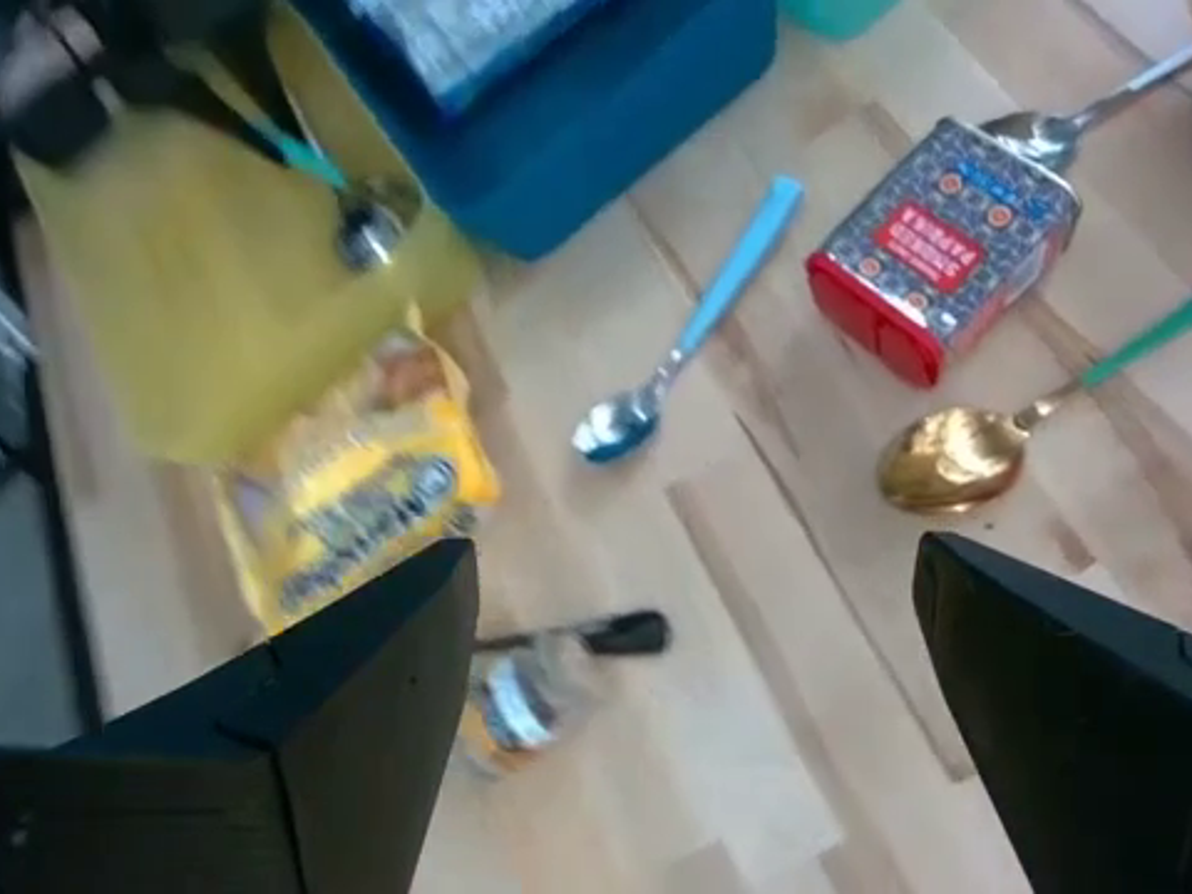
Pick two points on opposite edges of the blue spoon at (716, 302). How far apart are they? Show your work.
Physical span: about 15.1 cm
Opposite edges: (589, 461), (800, 197)
Apparent span = sqrt((800 - 589)^2 + (461 - 197)^2) = 338 px
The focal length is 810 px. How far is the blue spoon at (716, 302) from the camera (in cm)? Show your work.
Depth = focal length * physical span / apparent span = 810 * 15.1 / 338 = 36.2 cm
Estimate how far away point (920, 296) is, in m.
0.297
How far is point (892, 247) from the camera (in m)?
0.306
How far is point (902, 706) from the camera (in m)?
0.304
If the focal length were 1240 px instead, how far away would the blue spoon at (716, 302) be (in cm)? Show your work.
Depth = focal length * physical span / apparent span = 1240 * 15.1 / 338 = 55.4 cm
